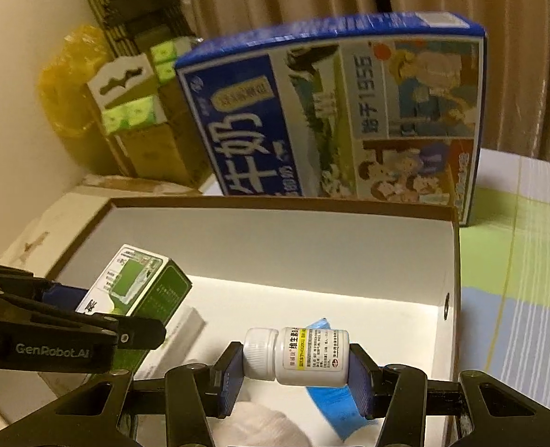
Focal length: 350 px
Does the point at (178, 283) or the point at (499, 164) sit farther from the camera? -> That's the point at (499, 164).
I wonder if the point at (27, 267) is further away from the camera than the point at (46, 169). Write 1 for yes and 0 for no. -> 0
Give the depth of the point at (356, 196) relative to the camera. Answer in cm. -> Looks like 36.4 centimeters.
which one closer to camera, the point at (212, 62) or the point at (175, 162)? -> The closer one is the point at (212, 62).
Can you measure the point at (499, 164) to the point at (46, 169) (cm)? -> Estimated: 167.8 centimeters.
